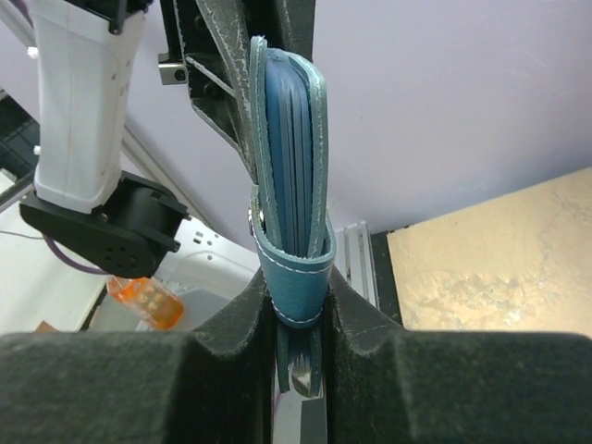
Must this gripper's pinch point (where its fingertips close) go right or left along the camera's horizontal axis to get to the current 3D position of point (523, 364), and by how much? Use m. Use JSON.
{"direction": "right", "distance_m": 0.021}

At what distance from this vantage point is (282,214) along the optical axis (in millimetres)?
88

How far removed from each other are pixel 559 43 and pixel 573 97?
93 millimetres

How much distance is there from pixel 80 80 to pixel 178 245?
0.172m

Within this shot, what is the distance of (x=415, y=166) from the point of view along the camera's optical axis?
65.1 cm

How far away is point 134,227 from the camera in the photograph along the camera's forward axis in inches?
13.76

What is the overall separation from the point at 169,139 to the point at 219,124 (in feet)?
1.745

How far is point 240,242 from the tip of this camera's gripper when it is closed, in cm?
67.4

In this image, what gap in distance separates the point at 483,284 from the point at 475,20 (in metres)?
0.373

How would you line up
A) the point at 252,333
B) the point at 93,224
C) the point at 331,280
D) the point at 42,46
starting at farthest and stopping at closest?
1. the point at 93,224
2. the point at 42,46
3. the point at 331,280
4. the point at 252,333

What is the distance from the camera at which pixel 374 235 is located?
73.7 cm

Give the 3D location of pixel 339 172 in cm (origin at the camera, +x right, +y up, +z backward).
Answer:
(7.0, 10.1, -67.6)

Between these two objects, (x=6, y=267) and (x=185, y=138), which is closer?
(x=185, y=138)

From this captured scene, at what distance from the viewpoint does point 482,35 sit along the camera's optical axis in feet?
1.658

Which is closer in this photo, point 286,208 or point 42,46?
point 286,208

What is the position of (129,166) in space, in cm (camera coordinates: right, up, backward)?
(-31.3, 10.9, -65.7)

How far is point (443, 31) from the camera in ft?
1.660

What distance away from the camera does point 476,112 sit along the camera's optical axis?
0.577 m

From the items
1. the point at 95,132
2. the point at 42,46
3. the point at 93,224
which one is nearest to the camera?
the point at 42,46

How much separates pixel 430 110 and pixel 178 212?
1.393 feet

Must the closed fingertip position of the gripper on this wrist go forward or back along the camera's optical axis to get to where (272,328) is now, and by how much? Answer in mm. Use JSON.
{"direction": "back", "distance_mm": 65}

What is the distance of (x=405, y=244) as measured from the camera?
667 millimetres

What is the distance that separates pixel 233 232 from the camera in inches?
31.15

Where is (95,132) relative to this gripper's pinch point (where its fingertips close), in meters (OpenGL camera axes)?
(-0.161, 0.090, -0.132)

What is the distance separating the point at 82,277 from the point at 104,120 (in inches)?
111.75

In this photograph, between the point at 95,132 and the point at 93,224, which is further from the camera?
the point at 93,224

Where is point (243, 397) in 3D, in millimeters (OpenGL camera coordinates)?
(-9, -28, -58)
